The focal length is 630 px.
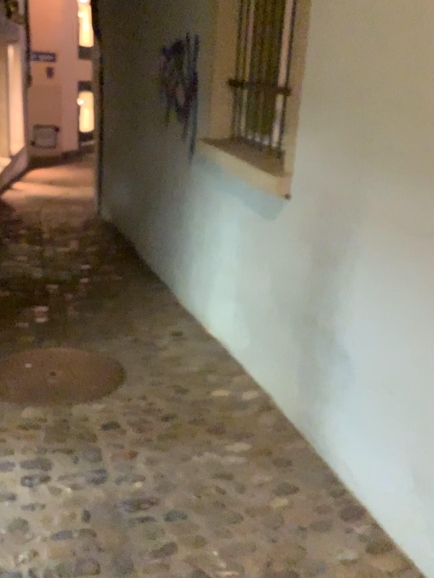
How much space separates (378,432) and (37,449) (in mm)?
1273

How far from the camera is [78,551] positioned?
6.23ft

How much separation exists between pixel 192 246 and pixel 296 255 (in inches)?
64.2

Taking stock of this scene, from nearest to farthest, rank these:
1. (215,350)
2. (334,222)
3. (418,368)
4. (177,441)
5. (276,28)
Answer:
(418,368) → (334,222) → (177,441) → (276,28) → (215,350)

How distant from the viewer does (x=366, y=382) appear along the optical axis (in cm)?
215

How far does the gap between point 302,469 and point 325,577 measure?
1.78 feet

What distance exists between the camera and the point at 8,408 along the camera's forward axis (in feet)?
8.95

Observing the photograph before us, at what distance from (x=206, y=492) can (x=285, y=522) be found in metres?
0.30

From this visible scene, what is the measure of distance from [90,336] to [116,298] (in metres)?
0.72

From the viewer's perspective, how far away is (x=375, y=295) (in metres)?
2.07

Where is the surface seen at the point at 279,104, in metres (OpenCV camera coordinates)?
(0.29, -0.86, 2.91)

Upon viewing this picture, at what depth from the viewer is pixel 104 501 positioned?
2.14m

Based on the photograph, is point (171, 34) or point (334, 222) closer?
point (334, 222)

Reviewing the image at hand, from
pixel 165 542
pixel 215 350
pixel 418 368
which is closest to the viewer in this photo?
pixel 418 368

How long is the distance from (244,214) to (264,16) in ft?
3.42

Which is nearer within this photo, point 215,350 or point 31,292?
point 215,350

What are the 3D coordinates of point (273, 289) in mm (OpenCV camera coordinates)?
(263, 3, 2954)

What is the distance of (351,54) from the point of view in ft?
7.10

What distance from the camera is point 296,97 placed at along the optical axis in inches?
102

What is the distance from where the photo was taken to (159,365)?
328 centimetres

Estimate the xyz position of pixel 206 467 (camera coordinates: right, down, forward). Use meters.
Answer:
(-0.04, 0.67, 2.37)

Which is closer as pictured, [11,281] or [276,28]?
[276,28]

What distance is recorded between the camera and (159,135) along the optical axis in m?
4.90
